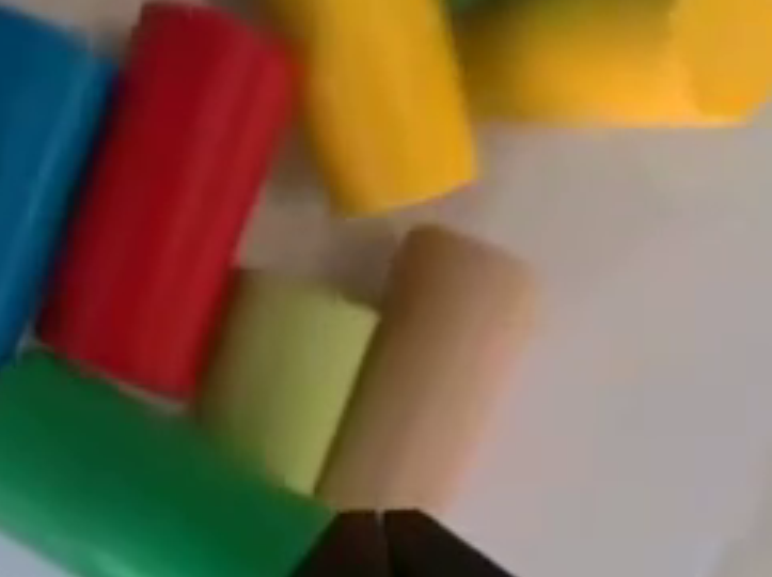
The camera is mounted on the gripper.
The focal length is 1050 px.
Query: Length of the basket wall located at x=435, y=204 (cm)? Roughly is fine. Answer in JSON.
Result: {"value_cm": null}
Query: Find any blocks and give the pixel. Answer in JSON.
Result: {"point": [174, 190]}
